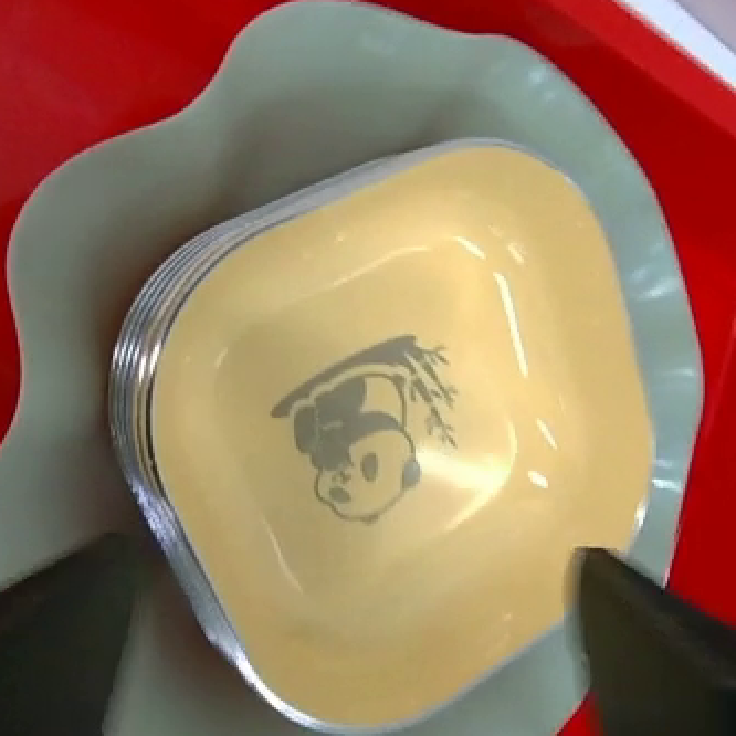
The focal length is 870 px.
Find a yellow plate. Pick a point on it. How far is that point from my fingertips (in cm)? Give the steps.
Where the fingertips would meet: pixel (351, 558), depth ≈ 14.9 cm
Yellow plate: pixel (398, 409), depth ≈ 26.5 cm
Ahead = object depth - fingertip depth = 26.5 - 14.9 = 11.6 cm
Right of the fingertips ≈ 1.0 cm
Down from the fingertips ≈ -3.2 cm
Distance = sqrt(ahead^2 + right^2 + down^2) = sqrt(11.6^2 + 1.0^2 + (-3.2)^2) = 12.1 cm
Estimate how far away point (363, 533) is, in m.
0.265
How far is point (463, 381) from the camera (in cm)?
26.9
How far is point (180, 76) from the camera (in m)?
0.249
